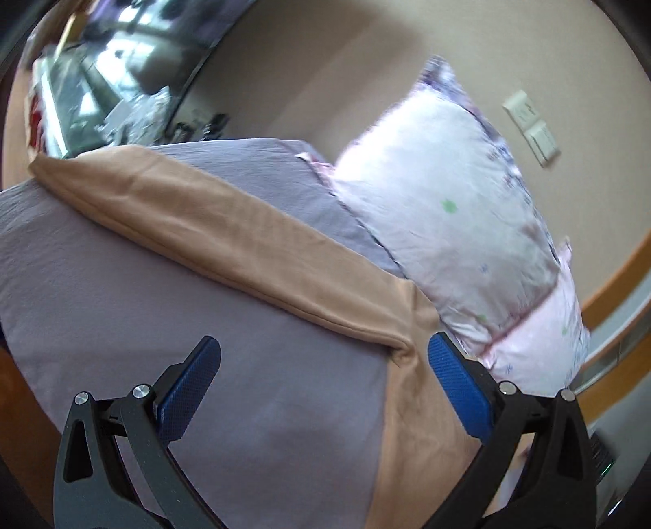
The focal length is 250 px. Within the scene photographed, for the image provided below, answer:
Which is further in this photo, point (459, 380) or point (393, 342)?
point (393, 342)

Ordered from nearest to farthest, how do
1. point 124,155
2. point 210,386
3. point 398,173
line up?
1. point 210,386
2. point 124,155
3. point 398,173

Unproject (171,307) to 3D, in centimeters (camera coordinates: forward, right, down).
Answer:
(12.1, -8.5, 2.2)

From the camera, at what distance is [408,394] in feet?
0.70

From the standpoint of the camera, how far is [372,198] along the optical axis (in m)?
0.38

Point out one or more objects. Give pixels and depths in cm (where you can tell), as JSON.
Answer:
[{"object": "window", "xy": [125, 51]}, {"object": "bed", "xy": [121, 293], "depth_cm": 10.1}]

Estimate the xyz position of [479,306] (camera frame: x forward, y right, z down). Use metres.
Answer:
(0.407, 0.289, 0.074)

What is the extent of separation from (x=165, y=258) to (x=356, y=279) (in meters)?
0.20

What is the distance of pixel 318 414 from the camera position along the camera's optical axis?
14.7 centimetres

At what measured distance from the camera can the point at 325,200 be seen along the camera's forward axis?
0.36 m

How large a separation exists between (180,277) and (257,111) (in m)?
0.56

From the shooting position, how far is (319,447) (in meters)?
0.13

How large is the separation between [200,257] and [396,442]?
0.668ft

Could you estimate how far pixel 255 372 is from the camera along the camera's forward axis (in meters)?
0.14

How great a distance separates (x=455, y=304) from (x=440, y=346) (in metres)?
0.37

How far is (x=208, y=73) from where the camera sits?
1.529ft

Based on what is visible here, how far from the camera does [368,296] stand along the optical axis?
27.6 centimetres

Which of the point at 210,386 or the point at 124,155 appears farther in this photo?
the point at 124,155
